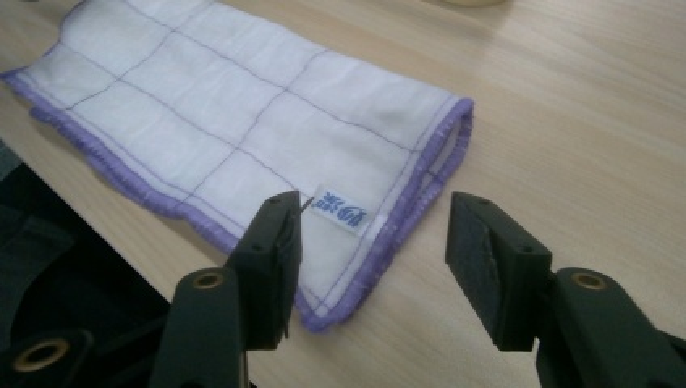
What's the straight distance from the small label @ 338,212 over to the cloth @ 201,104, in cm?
Approx. 11.1 cm
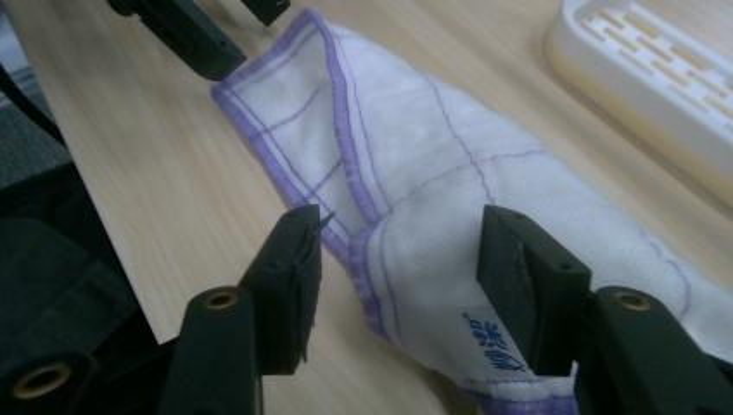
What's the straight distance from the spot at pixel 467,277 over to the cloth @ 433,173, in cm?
Approx. 4.6 cm
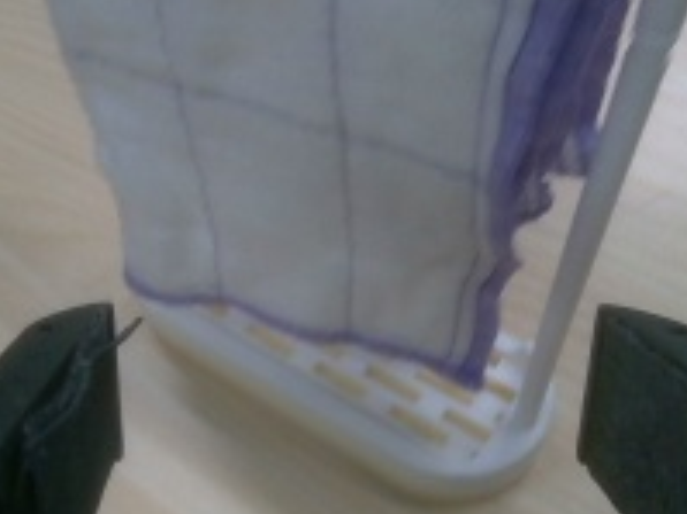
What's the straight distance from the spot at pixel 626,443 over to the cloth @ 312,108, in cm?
Approx. 10.7 cm
